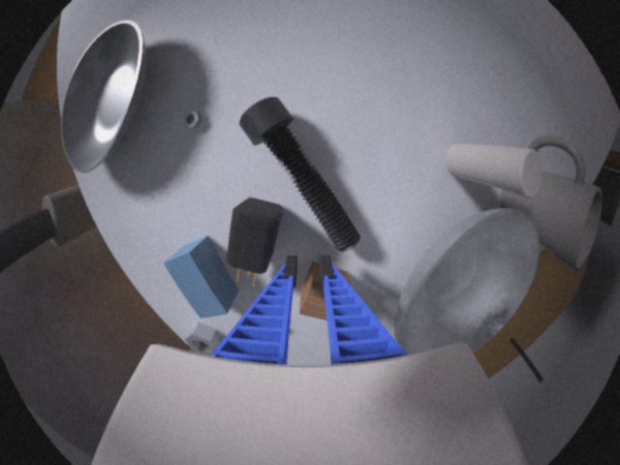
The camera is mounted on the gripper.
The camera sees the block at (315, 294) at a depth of 14.4cm.
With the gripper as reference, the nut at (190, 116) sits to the left.
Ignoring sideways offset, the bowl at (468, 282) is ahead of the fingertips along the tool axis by 1.8cm.
